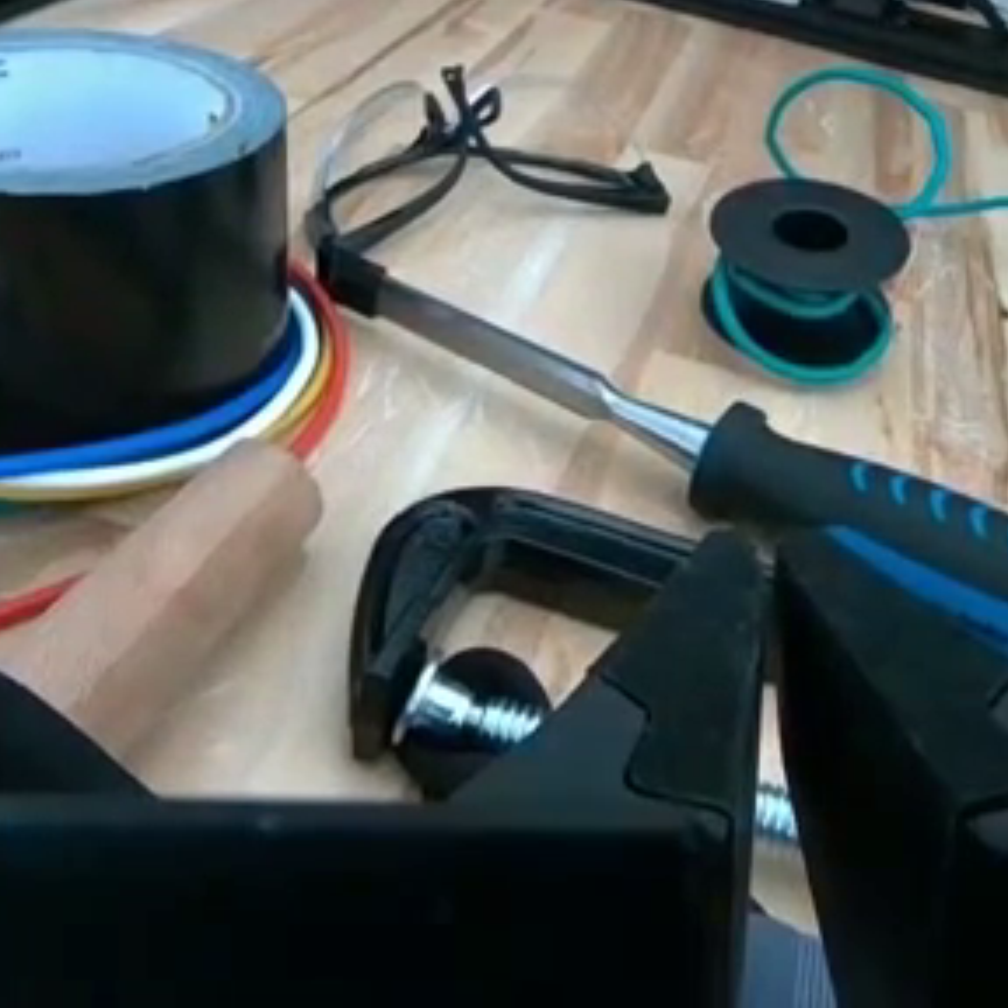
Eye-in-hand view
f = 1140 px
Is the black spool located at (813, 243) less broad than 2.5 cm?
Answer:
no
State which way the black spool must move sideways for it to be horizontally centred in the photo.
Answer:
left
